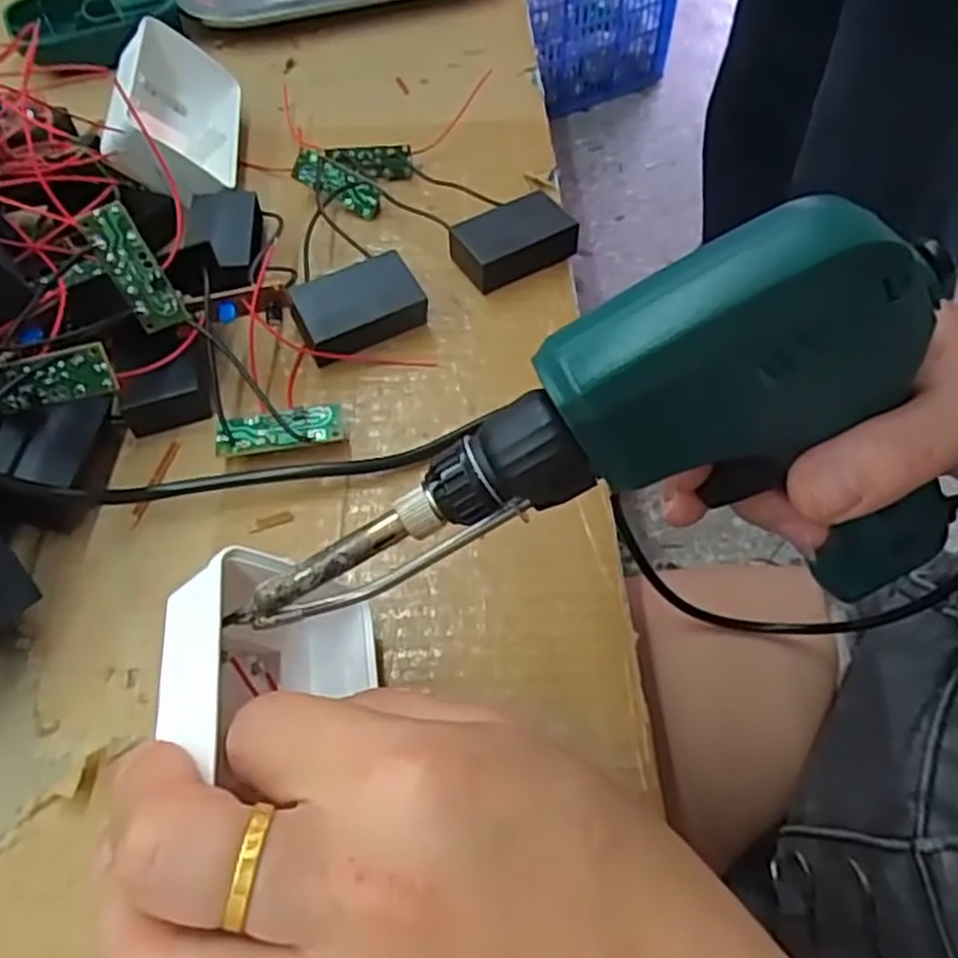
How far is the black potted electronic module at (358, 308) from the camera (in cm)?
31.6
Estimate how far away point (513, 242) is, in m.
0.334
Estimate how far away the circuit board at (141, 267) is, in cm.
27.0
